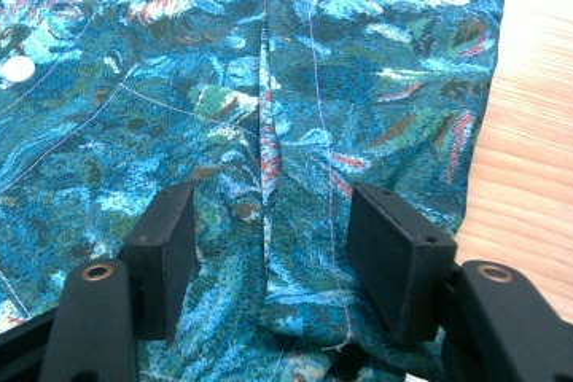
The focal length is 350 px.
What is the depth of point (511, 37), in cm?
16.1
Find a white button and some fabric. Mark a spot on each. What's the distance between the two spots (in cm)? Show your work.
White button: pixel (19, 66), depth ~ 14.8 cm
Fabric: pixel (272, 99), depth ~ 12.9 cm
Offset across the image ~ 10.9 cm
Depth offset = 14.8 - 12.9 = 1.9 cm
Distance = sqrt(offset across the image**2 + depth offset**2) = sqrt(10.9**2 + 1.9**2) = 11.1 cm
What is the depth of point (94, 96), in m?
0.14
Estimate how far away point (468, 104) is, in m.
0.11
